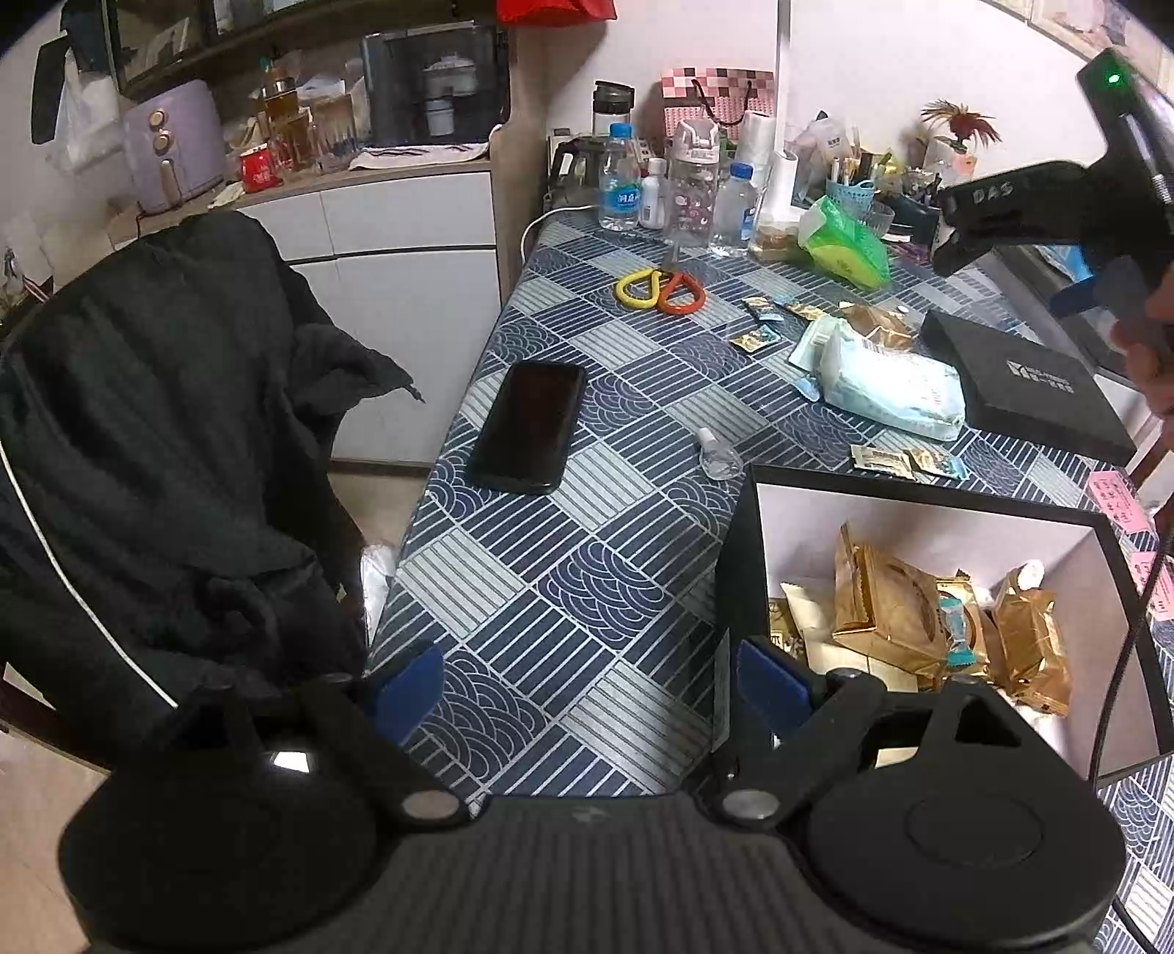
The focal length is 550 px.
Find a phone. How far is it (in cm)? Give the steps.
Location: (523, 445)
Opposite edges: (488, 415), (572, 436)
Span in pixels = √((572 - 488)² + (436 - 415)²) = 87 px
True span ≈ 7.9 cm
Depth = focal length · true span / span in pixels = 550 · 7.9 / 87 = 49.9 cm
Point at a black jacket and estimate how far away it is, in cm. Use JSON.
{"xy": [177, 398], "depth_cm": 31.9}
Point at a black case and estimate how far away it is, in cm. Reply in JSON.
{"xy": [1021, 389], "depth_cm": 50.8}
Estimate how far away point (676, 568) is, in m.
0.400
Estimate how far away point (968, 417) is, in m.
0.513
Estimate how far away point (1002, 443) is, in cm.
49.9
